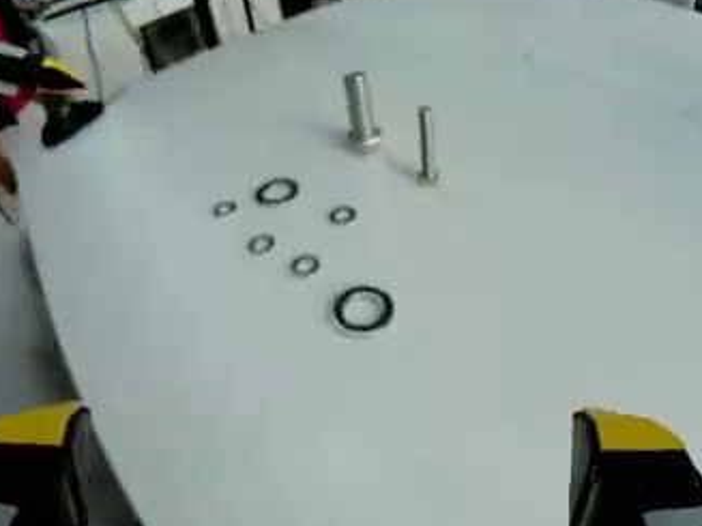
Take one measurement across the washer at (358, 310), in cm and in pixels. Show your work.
True span: about 3.3 cm
Edges: (333, 310), (393, 310)
Span in pixels = 393 - 333 = 60 px
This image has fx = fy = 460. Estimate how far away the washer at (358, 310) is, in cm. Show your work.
Depth = focal length * true span / span in pixels = 460 * 3.3 / 60 = 25.3 cm
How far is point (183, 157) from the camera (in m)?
0.44
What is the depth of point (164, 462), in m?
0.19
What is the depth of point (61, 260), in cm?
34.6
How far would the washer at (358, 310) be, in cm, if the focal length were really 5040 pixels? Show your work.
Depth = focal length * true span / span in pixels = 5040 * 3.3 / 60 = 277.2 cm
